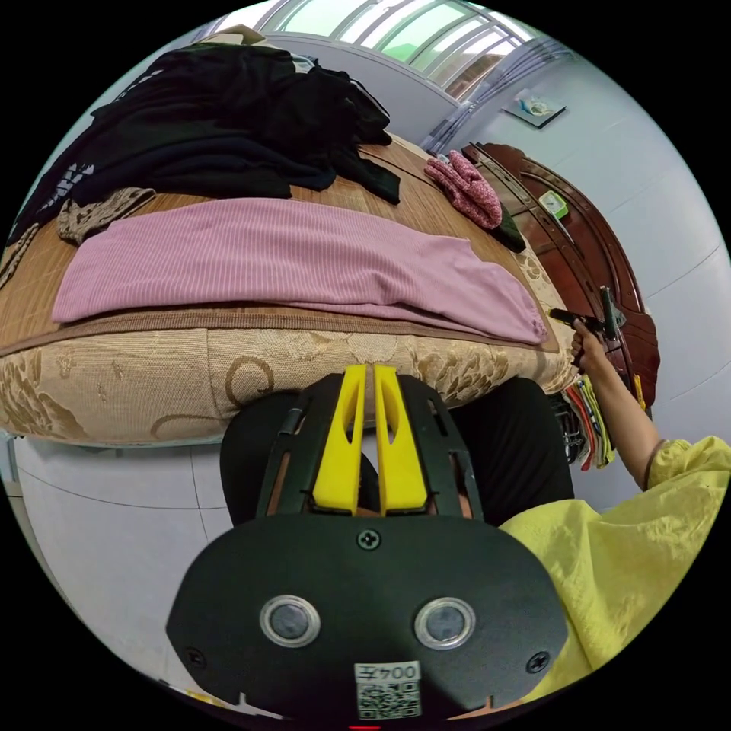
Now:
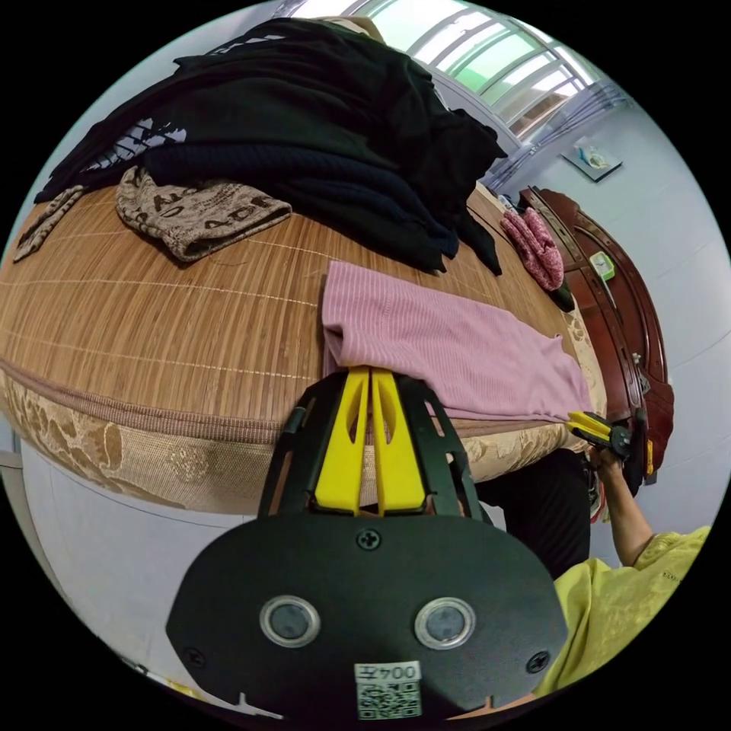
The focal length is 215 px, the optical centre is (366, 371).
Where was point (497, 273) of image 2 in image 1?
[395, 202]
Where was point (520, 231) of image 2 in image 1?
[444, 173]
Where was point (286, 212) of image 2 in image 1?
[151, 194]
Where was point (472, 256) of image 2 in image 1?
[357, 188]
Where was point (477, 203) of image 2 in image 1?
[397, 156]
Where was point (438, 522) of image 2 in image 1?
on the gripper
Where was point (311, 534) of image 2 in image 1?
on the gripper
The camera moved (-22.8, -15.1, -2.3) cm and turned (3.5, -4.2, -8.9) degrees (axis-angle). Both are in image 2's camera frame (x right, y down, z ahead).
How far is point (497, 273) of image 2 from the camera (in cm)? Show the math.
In image 1: (395, 202)
Lens distortion: too large to triangulate
Estimated depth ≈ 59.2 cm
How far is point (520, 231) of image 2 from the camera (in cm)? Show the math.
In image 1: (444, 173)
Lens distortion: too large to triangulate
Estimated depth ≈ 87.0 cm
